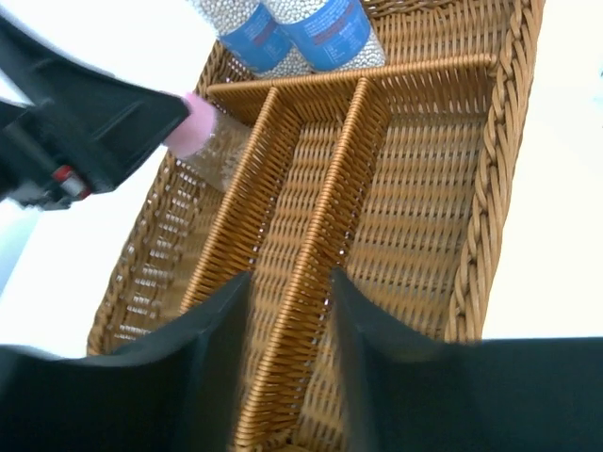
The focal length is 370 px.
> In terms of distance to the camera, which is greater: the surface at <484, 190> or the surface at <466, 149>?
the surface at <466, 149>
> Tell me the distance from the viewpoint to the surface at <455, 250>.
9.3 in
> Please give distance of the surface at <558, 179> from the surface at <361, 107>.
5.2 in
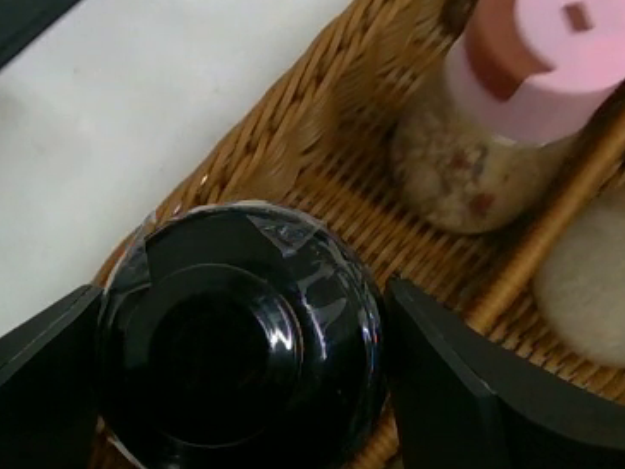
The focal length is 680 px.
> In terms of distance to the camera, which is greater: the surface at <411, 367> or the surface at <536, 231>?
the surface at <536, 231>
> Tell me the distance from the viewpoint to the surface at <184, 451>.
4.4 in
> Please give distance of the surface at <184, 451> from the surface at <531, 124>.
5.5 in
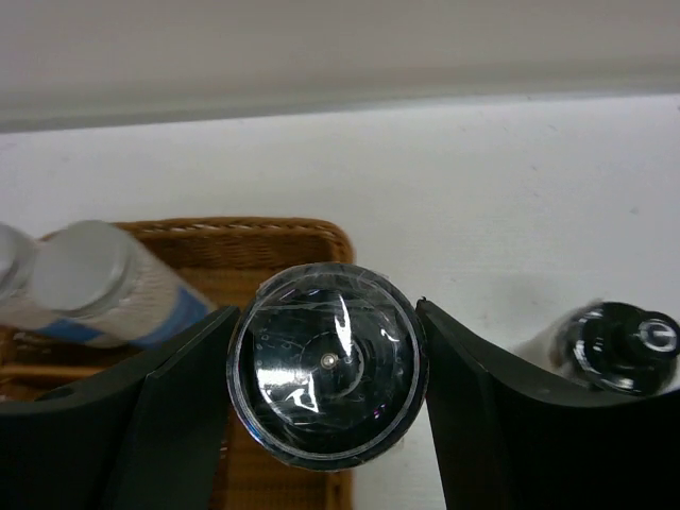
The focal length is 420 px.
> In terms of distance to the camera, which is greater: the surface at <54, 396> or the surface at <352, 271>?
the surface at <352, 271>
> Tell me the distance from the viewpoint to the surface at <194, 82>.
18.8 in
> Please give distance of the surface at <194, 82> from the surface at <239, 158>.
4.4 in
